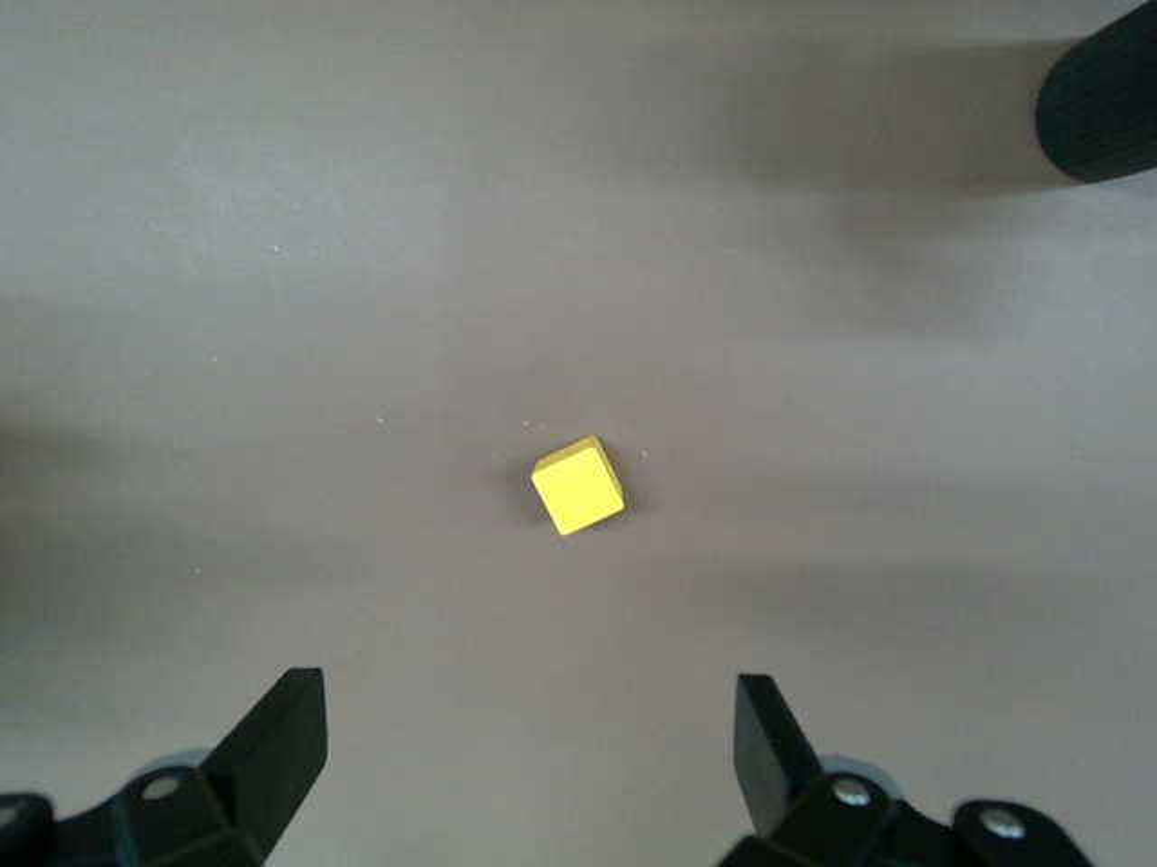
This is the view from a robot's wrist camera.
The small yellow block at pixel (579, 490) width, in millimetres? Measured across, the small yellow block at pixel (579, 490) comes to 55 mm.
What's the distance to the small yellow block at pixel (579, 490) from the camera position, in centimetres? Measured from the camera, the small yellow block at pixel (579, 490) is 48.0 cm away.
